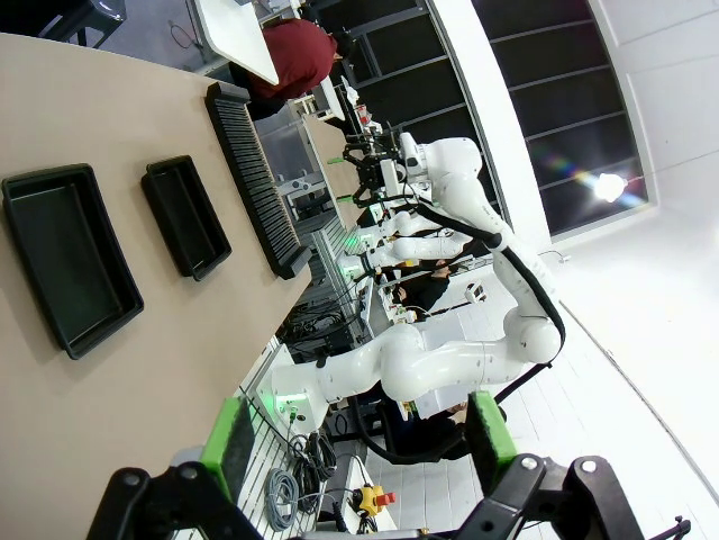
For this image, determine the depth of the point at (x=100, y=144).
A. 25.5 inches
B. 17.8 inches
B. 17.8 inches
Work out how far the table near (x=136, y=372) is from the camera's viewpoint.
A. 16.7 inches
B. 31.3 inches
A. 16.7 inches
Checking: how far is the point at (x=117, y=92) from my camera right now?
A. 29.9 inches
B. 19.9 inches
B. 19.9 inches
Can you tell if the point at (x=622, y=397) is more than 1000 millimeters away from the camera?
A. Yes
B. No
A. Yes
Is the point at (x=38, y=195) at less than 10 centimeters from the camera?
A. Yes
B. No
B. No
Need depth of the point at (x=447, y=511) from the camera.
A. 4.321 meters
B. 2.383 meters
B. 2.383 meters
